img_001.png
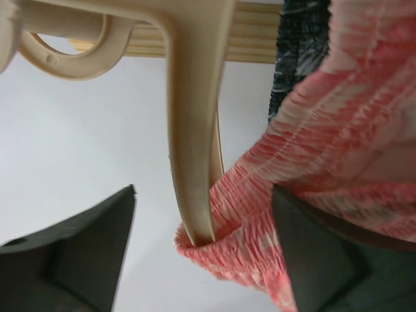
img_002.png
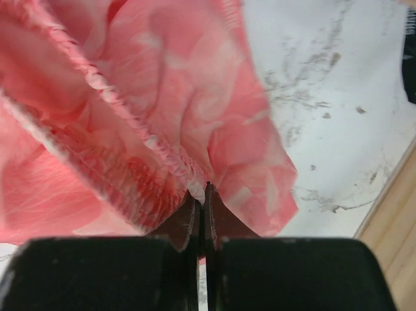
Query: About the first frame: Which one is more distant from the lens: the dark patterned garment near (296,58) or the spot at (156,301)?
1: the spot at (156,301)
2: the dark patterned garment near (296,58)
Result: 1
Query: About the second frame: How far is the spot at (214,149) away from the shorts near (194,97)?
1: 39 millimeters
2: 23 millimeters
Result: 1
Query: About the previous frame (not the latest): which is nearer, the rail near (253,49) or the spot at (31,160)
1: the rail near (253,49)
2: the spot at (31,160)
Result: 1
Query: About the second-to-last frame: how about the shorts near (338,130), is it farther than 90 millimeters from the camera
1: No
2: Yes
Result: 2
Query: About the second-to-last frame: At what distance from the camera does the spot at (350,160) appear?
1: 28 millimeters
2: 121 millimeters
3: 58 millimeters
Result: 2
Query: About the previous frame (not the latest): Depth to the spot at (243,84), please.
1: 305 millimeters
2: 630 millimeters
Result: 1
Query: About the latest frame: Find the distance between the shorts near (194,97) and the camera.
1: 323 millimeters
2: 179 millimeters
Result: 2
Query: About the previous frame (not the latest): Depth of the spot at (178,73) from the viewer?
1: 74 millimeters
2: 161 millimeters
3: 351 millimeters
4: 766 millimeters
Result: 1
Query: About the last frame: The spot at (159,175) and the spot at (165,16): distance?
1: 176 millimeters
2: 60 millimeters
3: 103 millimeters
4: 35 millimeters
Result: 3
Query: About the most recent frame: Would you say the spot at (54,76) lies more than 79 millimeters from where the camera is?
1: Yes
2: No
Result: 1
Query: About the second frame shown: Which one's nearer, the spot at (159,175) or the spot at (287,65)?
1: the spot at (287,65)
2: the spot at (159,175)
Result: 2
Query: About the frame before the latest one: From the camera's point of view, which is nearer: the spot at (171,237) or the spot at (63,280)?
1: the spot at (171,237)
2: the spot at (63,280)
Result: 2
